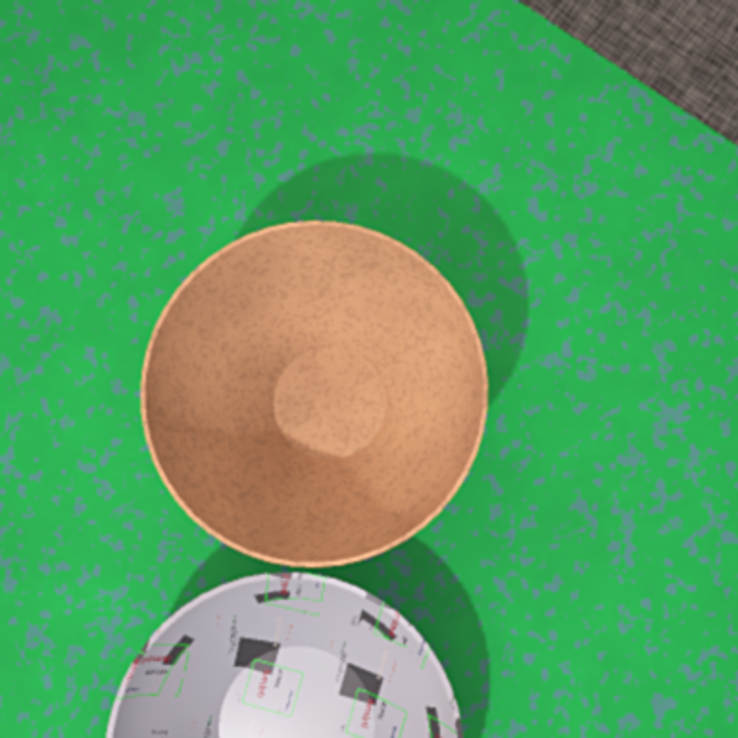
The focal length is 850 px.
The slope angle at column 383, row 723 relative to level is 39°.
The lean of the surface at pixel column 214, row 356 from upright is 33°.
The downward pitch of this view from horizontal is 83°.
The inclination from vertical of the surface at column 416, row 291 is 27°.
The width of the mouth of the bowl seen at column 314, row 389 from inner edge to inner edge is 145 mm.
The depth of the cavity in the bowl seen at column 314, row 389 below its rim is 73 mm.
